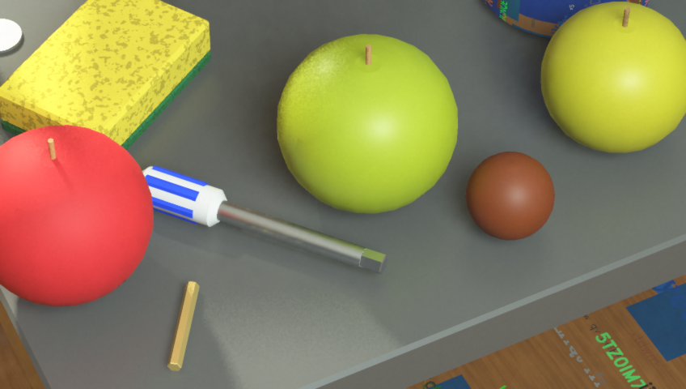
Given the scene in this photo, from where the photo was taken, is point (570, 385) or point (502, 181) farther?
point (570, 385)

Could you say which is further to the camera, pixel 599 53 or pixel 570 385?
pixel 570 385

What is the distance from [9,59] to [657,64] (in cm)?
31.7

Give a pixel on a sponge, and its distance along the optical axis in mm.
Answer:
(107,70), 964 mm

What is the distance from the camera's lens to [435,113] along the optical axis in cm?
89.7

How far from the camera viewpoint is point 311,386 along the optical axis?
0.874m

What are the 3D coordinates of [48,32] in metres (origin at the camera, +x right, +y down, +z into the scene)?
(-0.147, -0.081, 1.020)

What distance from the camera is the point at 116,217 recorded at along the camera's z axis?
2.821ft

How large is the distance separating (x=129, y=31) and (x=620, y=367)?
0.876m

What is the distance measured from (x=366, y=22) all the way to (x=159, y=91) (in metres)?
0.119

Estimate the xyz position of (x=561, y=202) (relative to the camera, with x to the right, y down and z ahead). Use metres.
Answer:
(0.100, 0.004, 0.944)

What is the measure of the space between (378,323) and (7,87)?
0.211m

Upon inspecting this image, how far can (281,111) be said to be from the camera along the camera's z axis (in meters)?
0.913

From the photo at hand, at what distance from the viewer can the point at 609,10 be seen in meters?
0.938

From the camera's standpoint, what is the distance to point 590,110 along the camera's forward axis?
0.926 meters

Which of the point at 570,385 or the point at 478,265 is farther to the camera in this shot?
the point at 570,385

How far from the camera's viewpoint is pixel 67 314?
2.948 ft

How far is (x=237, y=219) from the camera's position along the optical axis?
0.920m
